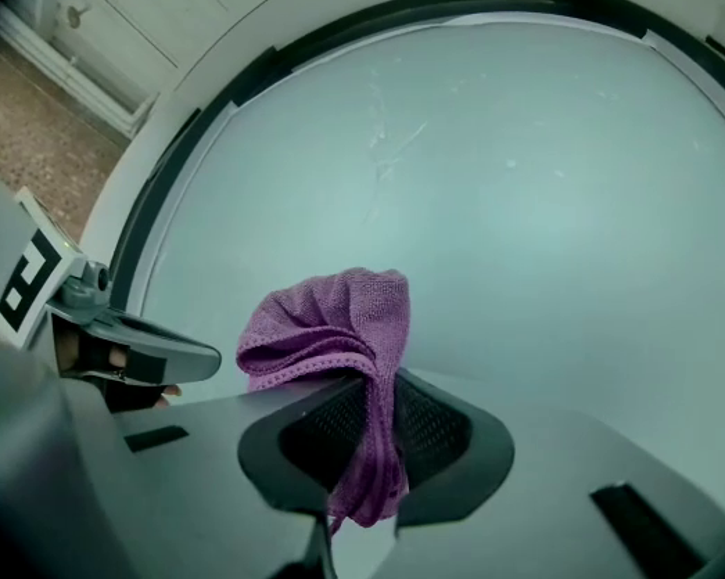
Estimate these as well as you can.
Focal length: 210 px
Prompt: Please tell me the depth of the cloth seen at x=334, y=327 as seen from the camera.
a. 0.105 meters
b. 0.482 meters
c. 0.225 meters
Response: a

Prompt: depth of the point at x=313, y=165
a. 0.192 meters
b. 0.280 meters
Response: b

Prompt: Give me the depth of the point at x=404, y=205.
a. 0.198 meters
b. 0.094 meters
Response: a

